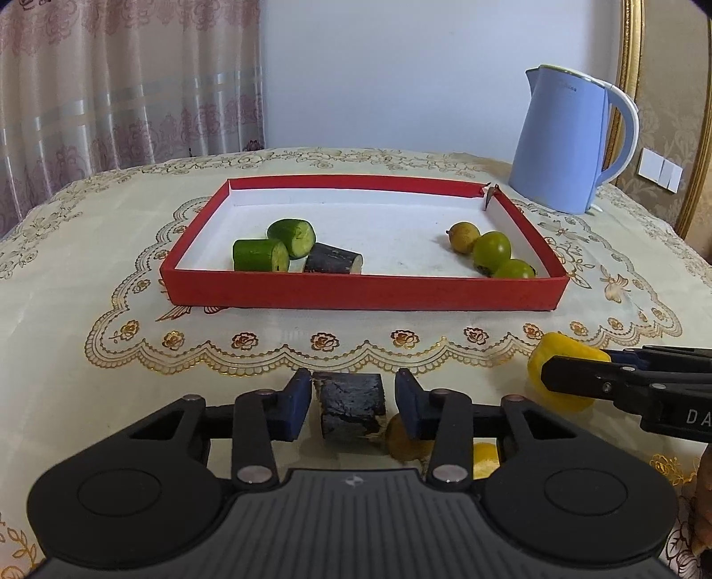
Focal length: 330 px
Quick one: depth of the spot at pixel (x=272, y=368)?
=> 19.5 centimeters
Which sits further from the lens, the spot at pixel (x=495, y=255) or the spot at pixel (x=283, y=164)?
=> the spot at pixel (x=283, y=164)
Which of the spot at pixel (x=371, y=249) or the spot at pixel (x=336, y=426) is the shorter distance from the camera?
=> the spot at pixel (x=336, y=426)
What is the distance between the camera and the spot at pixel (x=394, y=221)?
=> 34.5 centimeters
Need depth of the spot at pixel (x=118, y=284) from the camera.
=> 24.7 centimeters
